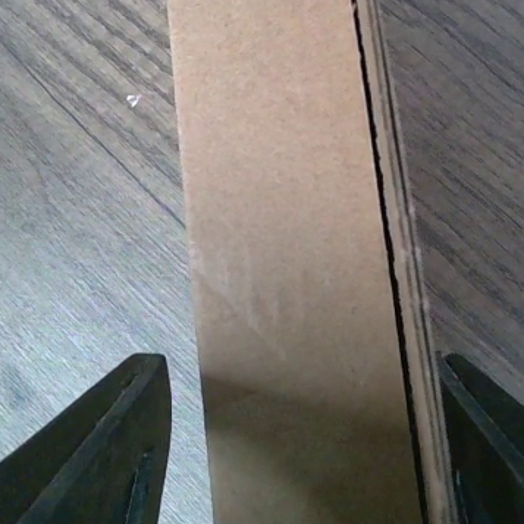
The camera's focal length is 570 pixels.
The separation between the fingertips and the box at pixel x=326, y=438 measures 1.4 centimeters.
